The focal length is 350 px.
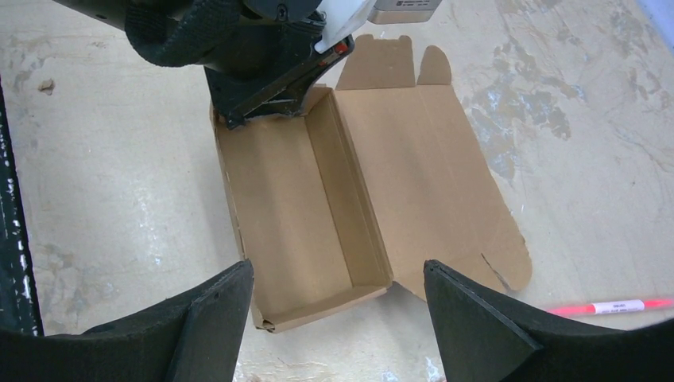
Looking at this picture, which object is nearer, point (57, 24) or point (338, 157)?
point (338, 157)

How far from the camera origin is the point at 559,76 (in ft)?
1.256

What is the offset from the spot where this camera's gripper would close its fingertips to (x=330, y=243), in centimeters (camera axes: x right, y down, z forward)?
(-1.0, 1.6, 16.3)

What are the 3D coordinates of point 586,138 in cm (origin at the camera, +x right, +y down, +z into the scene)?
(26.0, -6.1, 36.4)

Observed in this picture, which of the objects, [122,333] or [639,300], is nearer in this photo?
[122,333]

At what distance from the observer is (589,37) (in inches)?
15.79

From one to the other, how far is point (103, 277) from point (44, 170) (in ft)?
0.379

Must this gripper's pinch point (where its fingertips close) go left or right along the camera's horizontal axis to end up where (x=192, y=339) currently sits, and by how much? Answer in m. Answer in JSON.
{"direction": "left", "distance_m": 0.036}

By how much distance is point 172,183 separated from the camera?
1.037ft

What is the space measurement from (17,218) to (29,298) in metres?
0.071

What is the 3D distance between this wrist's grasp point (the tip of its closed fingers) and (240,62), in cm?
12.3

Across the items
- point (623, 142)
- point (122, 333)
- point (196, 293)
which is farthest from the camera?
point (623, 142)

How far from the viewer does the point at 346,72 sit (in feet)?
0.982

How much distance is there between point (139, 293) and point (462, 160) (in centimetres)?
31.5

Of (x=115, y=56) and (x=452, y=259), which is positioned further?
(x=115, y=56)

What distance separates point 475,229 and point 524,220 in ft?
0.185

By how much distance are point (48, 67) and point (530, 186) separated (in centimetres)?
49.3

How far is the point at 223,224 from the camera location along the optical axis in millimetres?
310

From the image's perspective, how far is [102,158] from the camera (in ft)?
1.038

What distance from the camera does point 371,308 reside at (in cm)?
30.1

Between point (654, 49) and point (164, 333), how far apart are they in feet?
1.845

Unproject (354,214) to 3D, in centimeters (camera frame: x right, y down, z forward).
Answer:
(1.0, 1.6, 29.5)

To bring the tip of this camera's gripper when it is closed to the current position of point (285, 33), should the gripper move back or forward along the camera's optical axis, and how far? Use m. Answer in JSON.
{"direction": "forward", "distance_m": 0.046}

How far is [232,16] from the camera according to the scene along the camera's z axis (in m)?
0.158

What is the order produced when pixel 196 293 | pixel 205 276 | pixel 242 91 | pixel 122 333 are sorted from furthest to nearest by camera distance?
pixel 205 276 → pixel 242 91 → pixel 196 293 → pixel 122 333

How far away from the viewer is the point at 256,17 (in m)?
0.168

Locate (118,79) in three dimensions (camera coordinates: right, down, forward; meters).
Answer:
(-0.224, -0.116, 0.339)
